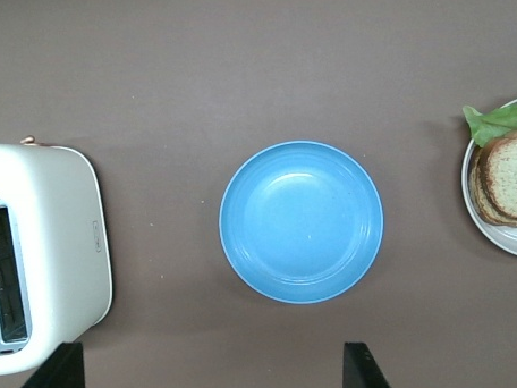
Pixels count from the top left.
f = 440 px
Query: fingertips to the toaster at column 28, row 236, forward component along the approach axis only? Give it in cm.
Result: 24.3
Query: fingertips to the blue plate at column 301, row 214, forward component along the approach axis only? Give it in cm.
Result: 38.9
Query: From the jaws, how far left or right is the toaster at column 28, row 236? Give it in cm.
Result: left by 19.0
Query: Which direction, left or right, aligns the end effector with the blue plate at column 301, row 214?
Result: right
